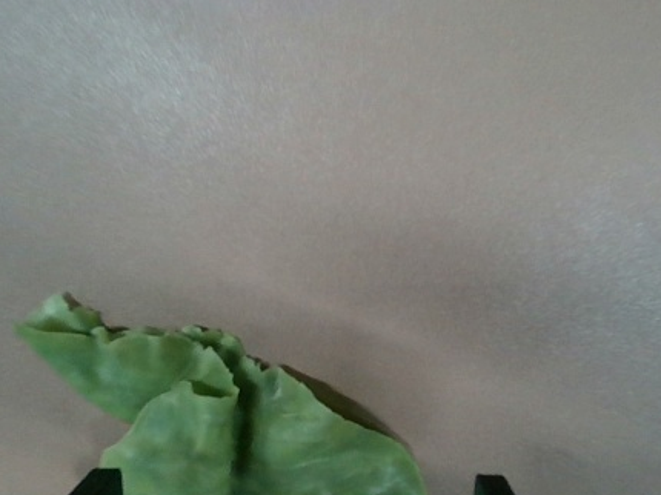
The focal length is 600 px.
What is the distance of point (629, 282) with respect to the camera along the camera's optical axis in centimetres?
17.4

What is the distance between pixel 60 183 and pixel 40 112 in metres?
0.021

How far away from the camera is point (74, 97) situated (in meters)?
0.177

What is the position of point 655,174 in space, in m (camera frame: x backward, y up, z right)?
(-0.170, 0.021, 0.093)

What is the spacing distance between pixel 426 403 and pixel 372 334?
0.028 metres

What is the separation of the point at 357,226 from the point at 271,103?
43mm

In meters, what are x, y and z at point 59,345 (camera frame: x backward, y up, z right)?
(-0.178, -0.029, -0.082)

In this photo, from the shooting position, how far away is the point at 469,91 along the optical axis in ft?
0.557

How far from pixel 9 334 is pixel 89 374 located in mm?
31

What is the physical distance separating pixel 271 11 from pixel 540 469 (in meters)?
0.160

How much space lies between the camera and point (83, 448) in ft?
0.629

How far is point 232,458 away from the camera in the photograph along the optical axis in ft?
0.587

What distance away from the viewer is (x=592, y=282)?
17.4 cm

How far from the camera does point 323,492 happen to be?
0.180 m

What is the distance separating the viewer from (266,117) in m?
0.174

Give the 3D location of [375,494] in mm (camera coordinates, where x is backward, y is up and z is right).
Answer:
(-181, -76, 14)

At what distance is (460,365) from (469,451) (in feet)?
0.094

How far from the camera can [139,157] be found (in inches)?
7.01
